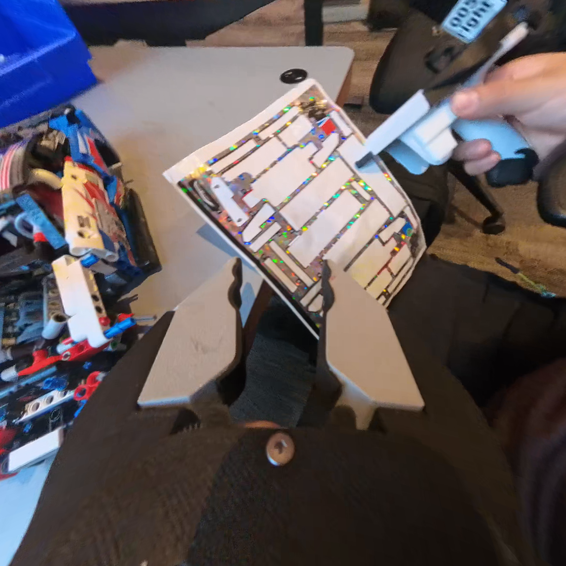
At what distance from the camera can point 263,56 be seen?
32.5 cm

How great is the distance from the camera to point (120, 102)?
1.042 ft

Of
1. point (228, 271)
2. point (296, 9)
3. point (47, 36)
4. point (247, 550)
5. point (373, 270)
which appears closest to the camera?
point (247, 550)

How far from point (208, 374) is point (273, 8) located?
3.012 metres

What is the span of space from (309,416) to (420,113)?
0.292 meters

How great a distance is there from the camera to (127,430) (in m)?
0.056

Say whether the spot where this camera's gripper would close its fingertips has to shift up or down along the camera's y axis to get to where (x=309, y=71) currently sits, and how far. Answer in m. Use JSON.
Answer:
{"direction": "up", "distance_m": 0.246}

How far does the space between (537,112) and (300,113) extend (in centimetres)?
18.3

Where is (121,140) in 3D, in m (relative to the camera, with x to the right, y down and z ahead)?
(-0.188, -0.165, 0.276)

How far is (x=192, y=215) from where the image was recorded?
21.1 cm

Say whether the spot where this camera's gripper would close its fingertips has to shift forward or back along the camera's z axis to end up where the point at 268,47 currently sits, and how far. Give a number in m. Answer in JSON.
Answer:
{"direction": "forward", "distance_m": 0.182}

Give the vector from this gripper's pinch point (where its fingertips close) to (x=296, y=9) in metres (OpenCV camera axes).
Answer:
(0.108, -2.190, 1.761)

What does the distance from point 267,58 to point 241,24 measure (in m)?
2.358

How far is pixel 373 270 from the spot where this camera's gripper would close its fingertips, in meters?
0.098

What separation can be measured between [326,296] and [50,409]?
168 millimetres

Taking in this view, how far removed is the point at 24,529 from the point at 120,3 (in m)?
0.613

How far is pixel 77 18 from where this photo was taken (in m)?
0.404

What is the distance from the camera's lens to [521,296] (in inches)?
9.34

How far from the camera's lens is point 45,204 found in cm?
15.2

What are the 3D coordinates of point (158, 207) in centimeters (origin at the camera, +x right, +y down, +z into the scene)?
(-11.6, -7.1, 22.1)

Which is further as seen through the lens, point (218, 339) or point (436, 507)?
point (218, 339)

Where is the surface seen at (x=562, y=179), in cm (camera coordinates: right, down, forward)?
(22.0, -8.1, 18.7)

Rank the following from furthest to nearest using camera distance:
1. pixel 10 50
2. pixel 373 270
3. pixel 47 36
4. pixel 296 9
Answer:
pixel 296 9, pixel 10 50, pixel 47 36, pixel 373 270

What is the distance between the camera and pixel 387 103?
660 mm

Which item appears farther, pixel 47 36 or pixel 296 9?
pixel 296 9

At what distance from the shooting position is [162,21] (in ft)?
1.237

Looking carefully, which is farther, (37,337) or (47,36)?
(47,36)
